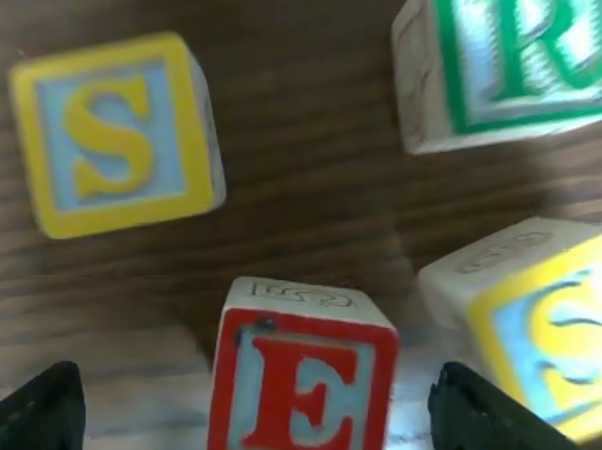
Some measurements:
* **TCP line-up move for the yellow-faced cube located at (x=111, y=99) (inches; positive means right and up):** (-0.9, 1.9)
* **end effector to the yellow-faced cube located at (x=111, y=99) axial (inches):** 0.7
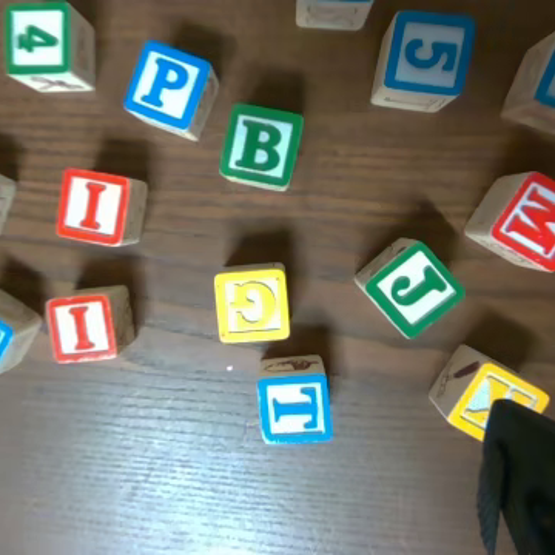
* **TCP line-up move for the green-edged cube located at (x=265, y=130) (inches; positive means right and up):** (0.8, 1.6)
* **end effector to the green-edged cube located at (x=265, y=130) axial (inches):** 5.5
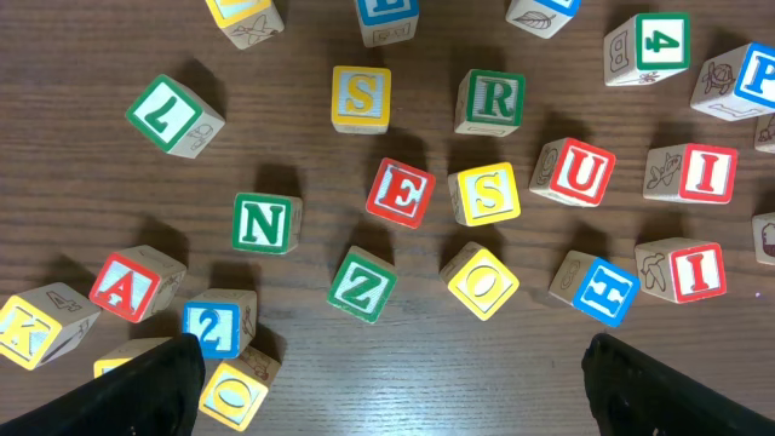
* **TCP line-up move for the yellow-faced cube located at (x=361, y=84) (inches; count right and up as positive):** (-0.6, 1.8)
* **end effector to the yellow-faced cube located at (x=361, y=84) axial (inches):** 5.6
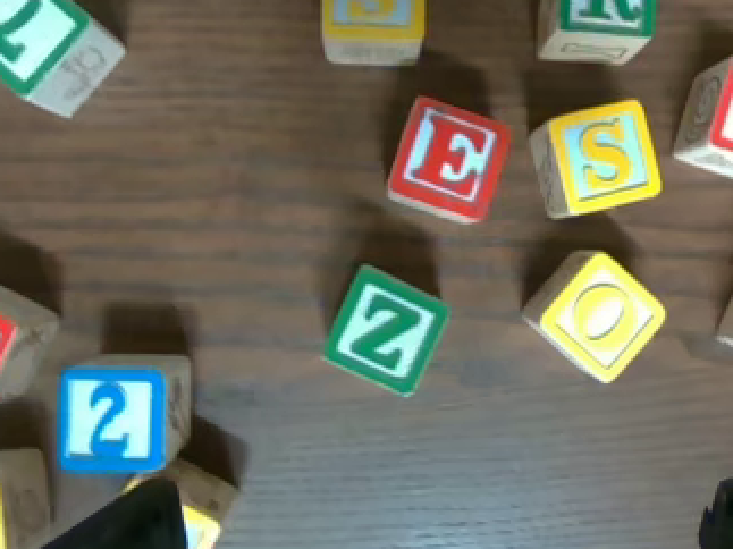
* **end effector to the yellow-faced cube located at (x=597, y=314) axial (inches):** 4.8
